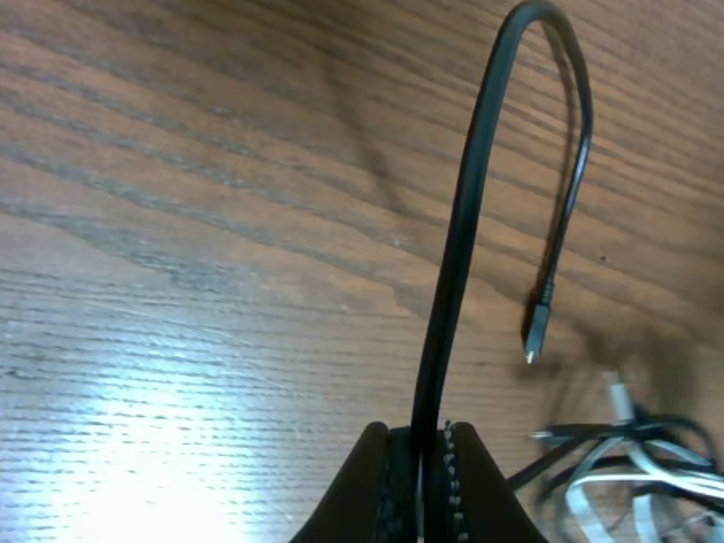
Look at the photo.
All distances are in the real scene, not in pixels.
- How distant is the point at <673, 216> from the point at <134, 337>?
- 9.4 inches.
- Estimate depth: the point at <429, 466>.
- 3.4 inches.
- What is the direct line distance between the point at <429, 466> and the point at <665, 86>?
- 8.5 inches.
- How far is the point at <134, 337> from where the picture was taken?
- 7.1 inches.
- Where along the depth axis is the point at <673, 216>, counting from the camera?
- 9.4 inches.
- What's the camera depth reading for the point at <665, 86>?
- 8.7 inches.
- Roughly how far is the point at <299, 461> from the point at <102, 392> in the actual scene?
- 3.0 inches.
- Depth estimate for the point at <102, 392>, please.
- 7.1 inches.
